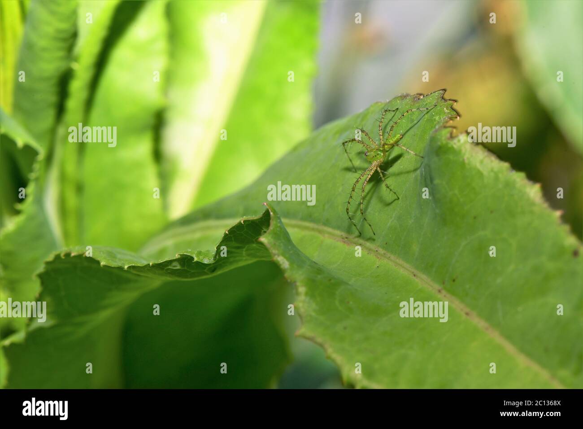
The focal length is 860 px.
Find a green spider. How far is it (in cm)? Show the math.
Pixel: (376, 158)
Endpoints: (349, 219), (398, 108)
Apparent span = sqrt((398 - 349)**2 + (219 - 108)**2) = 121 px
Physical span ~ 2.8 cm
Distance = focal length * physical span / apparent span = 860 * 2.8 / 121 = 19.9 cm
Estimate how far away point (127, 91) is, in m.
0.227
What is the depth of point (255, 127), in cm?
25.1
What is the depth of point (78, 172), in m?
0.225
